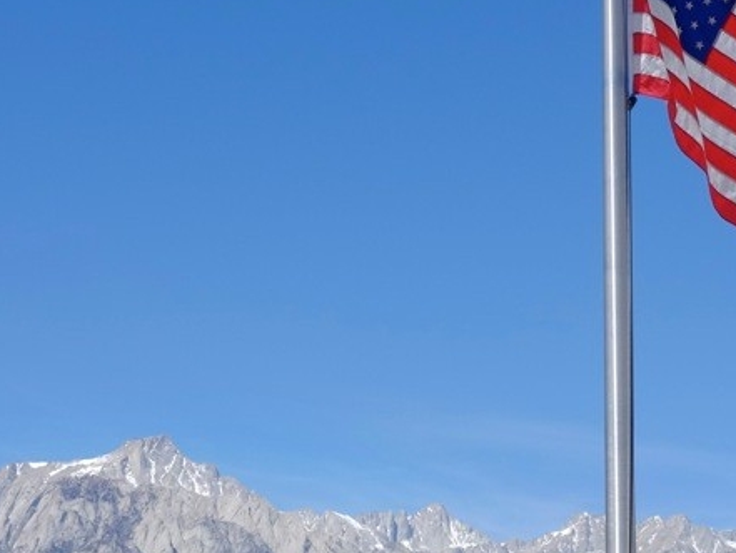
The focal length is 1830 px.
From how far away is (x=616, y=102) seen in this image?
13.3 metres

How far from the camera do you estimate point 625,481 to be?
1252 centimetres

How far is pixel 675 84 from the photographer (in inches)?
557

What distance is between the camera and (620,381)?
12765 mm

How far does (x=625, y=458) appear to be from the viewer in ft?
41.3

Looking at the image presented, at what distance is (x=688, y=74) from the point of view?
550 inches

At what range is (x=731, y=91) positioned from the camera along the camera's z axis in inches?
552

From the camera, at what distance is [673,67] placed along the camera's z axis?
46.1ft
